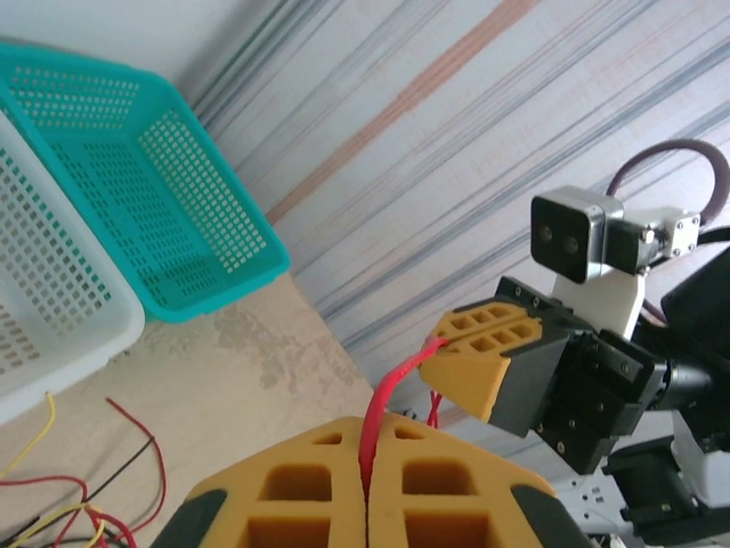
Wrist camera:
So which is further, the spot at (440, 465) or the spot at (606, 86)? Probably the spot at (606, 86).
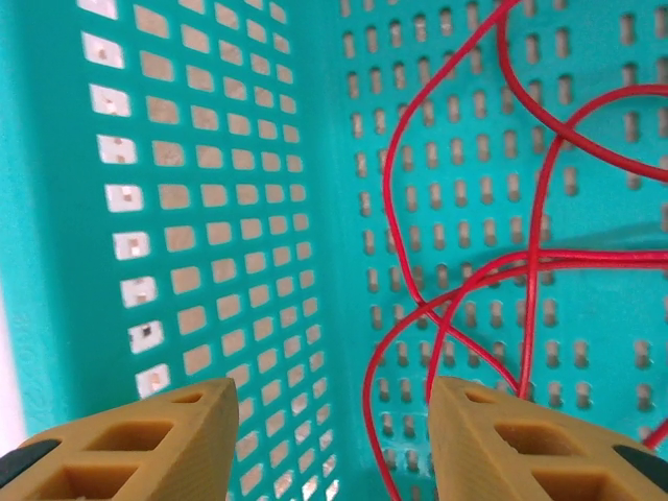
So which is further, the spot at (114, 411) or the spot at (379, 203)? Probably the spot at (379, 203).
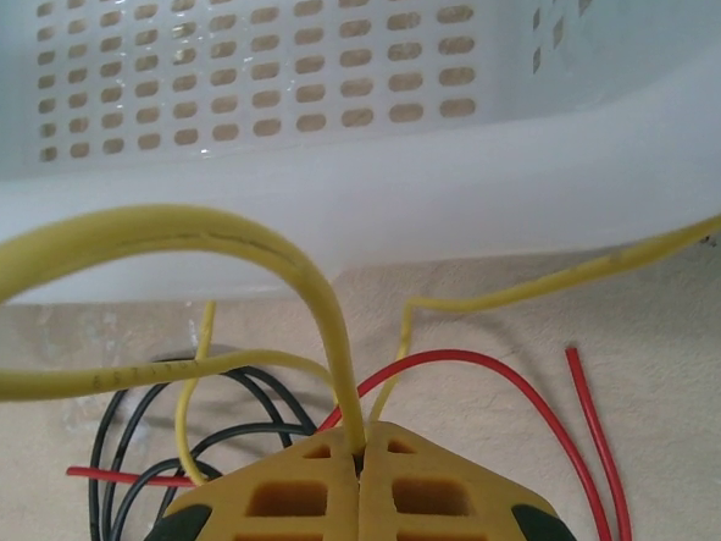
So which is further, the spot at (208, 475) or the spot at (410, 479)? Probably the spot at (208, 475).
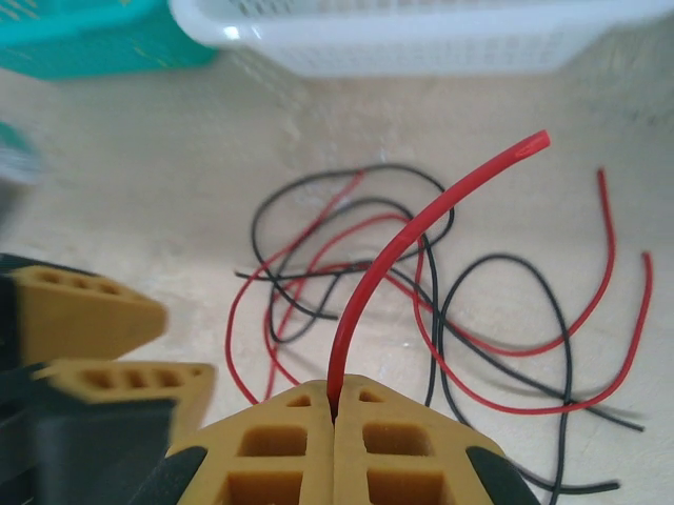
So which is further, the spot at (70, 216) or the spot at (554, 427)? Probably the spot at (70, 216).
